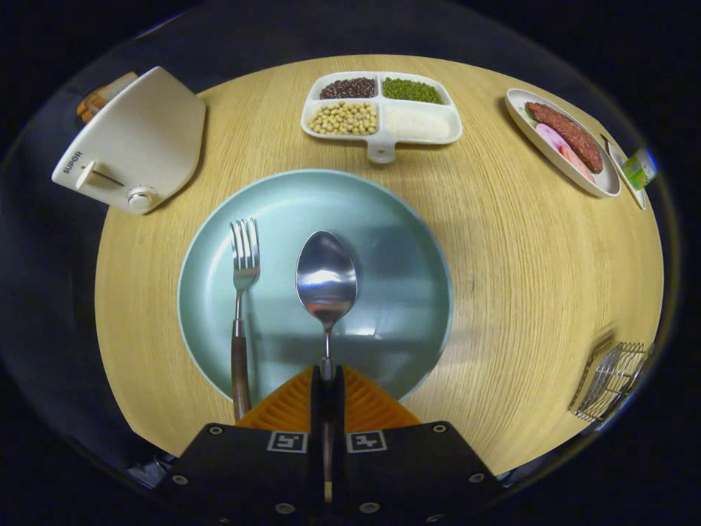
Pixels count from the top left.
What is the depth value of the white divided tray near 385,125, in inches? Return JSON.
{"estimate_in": 7.3}

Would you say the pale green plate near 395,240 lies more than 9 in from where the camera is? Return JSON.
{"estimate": false}

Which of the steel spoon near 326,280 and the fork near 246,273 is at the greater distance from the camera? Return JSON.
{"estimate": "fork"}

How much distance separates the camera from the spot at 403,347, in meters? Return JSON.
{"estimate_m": 0.155}

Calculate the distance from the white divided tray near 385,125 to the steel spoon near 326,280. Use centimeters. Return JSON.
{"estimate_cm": 17.1}

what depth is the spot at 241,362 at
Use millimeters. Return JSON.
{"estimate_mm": 142}

